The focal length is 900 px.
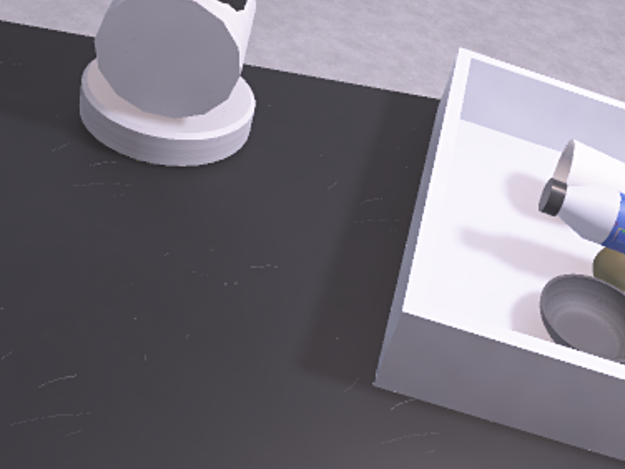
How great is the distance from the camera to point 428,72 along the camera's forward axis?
230.3cm

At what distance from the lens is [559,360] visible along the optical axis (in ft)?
1.92

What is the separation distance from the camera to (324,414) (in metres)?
0.61

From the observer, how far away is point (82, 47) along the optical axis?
880mm

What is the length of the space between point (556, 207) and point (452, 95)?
0.16m

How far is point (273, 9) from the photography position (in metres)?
2.37

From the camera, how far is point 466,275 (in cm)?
74.3

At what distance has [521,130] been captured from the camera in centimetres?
92.2

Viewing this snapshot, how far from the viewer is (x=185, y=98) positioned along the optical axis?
2.423ft

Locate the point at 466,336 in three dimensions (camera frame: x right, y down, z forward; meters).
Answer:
(0.101, 0.068, 0.591)

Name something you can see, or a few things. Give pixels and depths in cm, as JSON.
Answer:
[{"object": "bowl", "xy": [595, 318], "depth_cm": 72.9}]

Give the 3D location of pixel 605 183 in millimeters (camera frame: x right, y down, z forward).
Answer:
(266, -45, 791)
